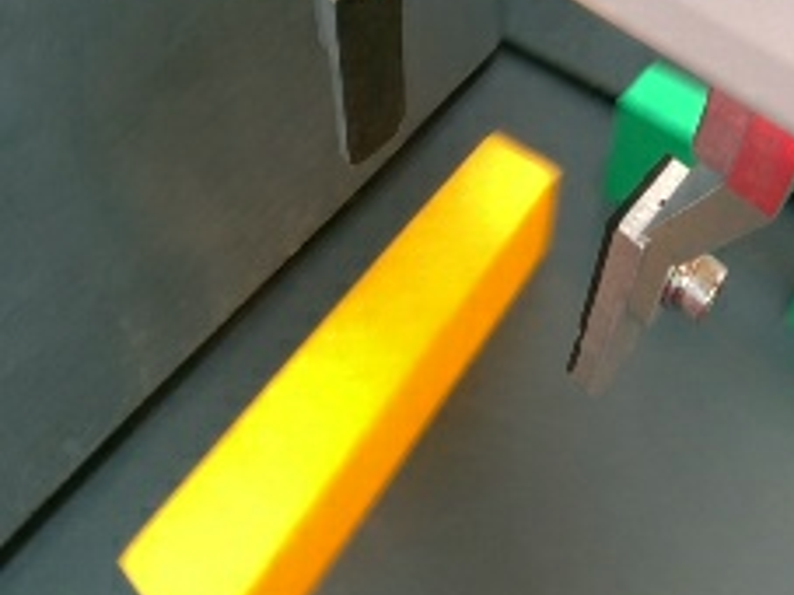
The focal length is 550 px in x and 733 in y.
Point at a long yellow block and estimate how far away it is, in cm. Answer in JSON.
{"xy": [250, 533], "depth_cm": 16.7}
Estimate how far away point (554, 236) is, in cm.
27.9
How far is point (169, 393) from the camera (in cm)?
23.6
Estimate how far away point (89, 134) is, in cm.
21.4
